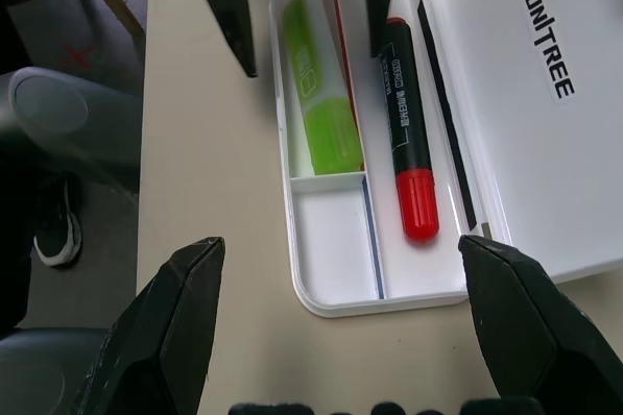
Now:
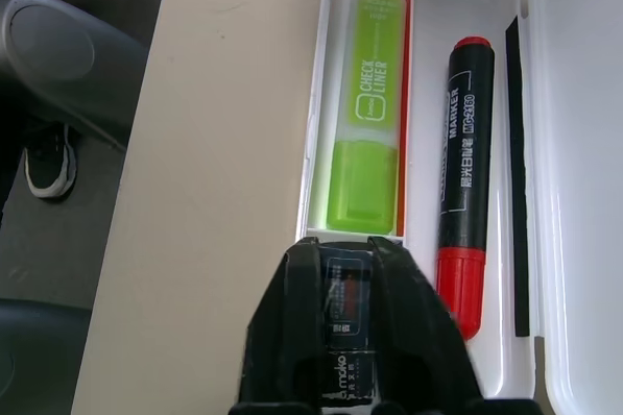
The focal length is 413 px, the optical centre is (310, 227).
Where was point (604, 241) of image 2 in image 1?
[514, 139]
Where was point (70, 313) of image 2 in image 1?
[105, 334]
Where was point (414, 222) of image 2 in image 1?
[375, 168]
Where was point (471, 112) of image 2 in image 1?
[398, 71]
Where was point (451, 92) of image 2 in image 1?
[382, 61]
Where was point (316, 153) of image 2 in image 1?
[287, 128]
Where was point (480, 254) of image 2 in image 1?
[426, 172]
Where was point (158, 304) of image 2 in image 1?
hidden
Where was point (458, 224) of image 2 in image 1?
[406, 155]
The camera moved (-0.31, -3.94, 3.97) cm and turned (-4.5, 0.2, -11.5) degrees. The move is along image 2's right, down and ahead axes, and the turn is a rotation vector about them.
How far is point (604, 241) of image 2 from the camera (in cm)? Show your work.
Same point in image 1: (514, 139)
Lens distortion: small
Corrected for the turn = (514, 139) rotated by (4.5, -0.2, 11.5) degrees = (532, 148)
Parallax in y = 148 − 241 = -93 px
Pixels from centre = 148 − 227 = -79 px
Depth = (focal length × move down − pixels from centre × move ahead) / parallax = (413 × (-3.94) − (-79) × 3.97) / (-93) = (-1627.22 − (-313.63)) / (-93) = -1313.59 / (-93) = 14.1 cm
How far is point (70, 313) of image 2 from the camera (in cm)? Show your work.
Same point in image 1: (105, 334)
Lens distortion: small
Corrected for the turn = (105, 334) rotated by (4.5, -0.2, 11.5) degrees = (92, 258)
Parallax in y = 258 − 313 = -55 px
Pixels from centre = 258 − 227 = 31 px
Depth = (focal length × move down − pixels from centre × move ahead) / parallax = (413 × (-3.94) − 31 × 3.97) / (-55) = (-1627.22 − 123.07) / (-55) = -1750.29 / (-55) = 31.8 cm
